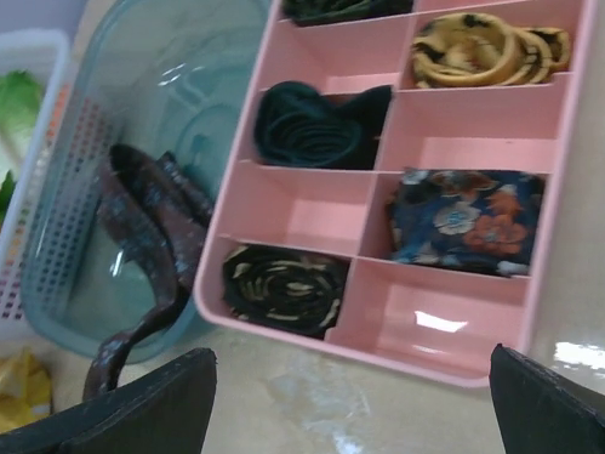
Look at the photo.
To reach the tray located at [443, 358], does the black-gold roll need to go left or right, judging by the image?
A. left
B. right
B.
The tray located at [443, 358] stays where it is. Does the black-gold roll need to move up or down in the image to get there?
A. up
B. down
B.
